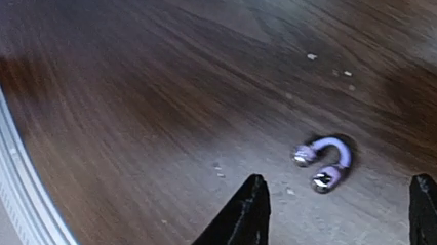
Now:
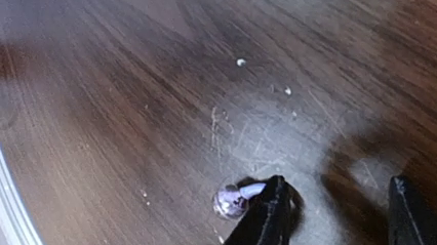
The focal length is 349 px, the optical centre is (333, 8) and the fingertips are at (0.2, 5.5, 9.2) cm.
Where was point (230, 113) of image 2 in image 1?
[303, 92]
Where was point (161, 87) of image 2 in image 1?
[240, 79]
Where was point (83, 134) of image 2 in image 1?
[150, 127]
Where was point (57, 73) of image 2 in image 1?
[118, 78]
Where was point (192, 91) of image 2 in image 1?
[270, 80]
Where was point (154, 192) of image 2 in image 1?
[228, 164]
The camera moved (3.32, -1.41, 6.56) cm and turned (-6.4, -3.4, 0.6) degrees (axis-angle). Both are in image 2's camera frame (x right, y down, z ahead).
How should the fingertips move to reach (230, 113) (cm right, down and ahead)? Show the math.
Same point in image 1: (303, 92)
Lens distortion: large, but it mostly cancels out here
Without the rotation = (303, 92) rotated by (6.4, 3.4, -0.6) degrees = (325, 52)
Disparity in x = 325 - 230 = 95 px
Pixels from centre = 325 - 333 = -8 px
Depth = (focal length × move right - pixels from centre × move ahead) / disparity = (349 × 3.32 - (-8) × 6.56) / 95 = (1158.68 - (-52.48)) / 95 = 1211.16 / 95 = 12.7 cm
Right of the camera ≈ -4.0 cm
Down from the camera ≈ 4.1 cm
From the fingertips = (right, down, depth) - fingertips = (-4.0, 4.1, 12.7) - (0.2, 5.5, 9.2) = (-4.2, -1.4, 3.5) cm
Would closing now pinch that exact spot? no
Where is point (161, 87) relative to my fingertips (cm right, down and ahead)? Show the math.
Same point in image 1: (240, 79)
Lens distortion: too large to triangulate
Depth ≈ 13.6 cm
Right of the camera ≈ -7.5 cm
Down from the camera ≈ 3.4 cm
From the fingertips = (right, down, depth) - fingertips = (-7.5, 3.4, 13.6) - (0.2, 5.5, 9.2) = (-7.7, -2.1, 4.4) cm
Would closing now pinch that exact spot? no
